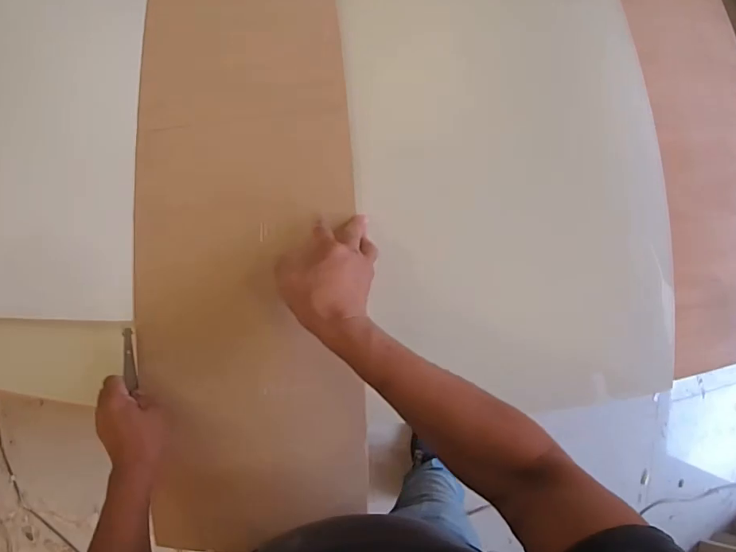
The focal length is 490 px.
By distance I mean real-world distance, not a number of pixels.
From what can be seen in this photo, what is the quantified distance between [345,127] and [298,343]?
0.267 metres

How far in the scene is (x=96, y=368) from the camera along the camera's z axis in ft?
1.711

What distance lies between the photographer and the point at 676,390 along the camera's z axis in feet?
4.586

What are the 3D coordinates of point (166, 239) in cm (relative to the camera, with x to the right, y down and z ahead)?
(-24.6, -4.2, 56.4)

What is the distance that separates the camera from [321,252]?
1.583 ft

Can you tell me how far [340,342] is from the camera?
0.439 meters

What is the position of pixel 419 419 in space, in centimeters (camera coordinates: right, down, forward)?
(4.8, 12.7, 42.1)

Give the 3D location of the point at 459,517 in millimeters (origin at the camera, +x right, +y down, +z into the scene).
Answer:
(159, 390, 713)

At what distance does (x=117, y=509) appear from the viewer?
0.425 m

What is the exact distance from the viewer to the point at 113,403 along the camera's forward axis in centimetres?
48.8

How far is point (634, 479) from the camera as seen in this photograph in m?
1.407

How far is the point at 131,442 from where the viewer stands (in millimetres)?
468

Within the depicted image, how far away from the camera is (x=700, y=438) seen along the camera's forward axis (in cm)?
147.1
